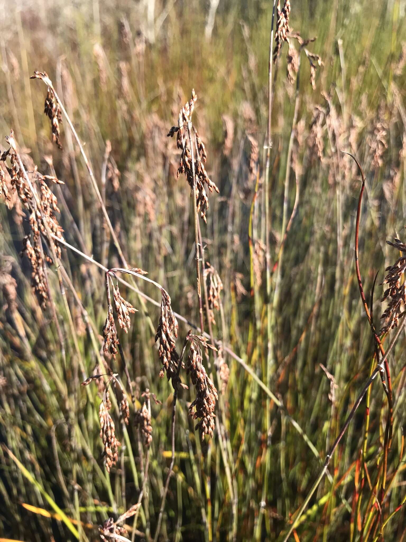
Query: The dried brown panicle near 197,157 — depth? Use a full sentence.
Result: The distance from the camera to the dried brown panicle near 197,157 is 22.0 cm.
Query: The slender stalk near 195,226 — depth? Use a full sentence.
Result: The distance from the camera to the slender stalk near 195,226 is 23.9 cm.
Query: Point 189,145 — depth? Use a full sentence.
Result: The distance from the camera to point 189,145 is 21.6 cm.
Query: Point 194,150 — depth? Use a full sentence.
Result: The distance from the camera to point 194,150 is 22.1 cm.
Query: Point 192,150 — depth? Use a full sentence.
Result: The distance from the camera to point 192,150 is 21.8 cm.
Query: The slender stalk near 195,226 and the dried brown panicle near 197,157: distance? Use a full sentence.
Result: A string stretched from the slender stalk near 195,226 to the dried brown panicle near 197,157 would measure 3.4 cm.
